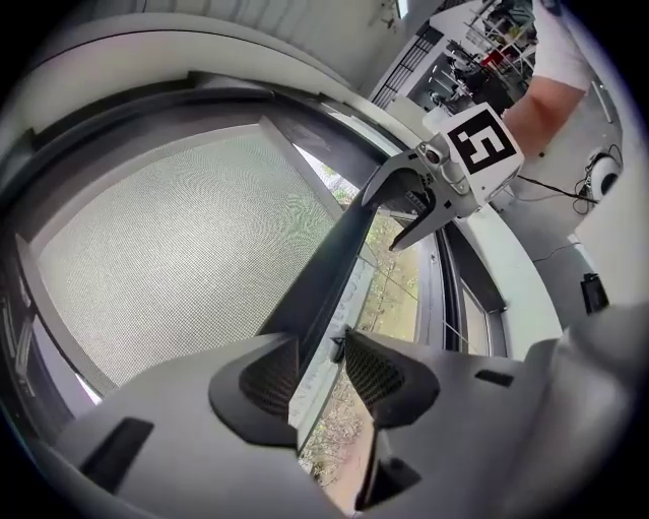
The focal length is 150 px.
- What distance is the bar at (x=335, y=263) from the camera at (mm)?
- It's about 151 millimeters away.
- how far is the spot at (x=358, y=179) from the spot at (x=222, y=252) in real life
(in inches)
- Straight line: 19.1 inches.
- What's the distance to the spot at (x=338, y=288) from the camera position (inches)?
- 5.7 inches from the camera.
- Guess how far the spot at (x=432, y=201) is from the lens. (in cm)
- Its depth is about 15.7 centimeters.
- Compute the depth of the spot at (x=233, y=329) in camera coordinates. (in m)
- It's roughly 0.280 meters from the lens.
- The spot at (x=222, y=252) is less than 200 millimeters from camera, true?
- no
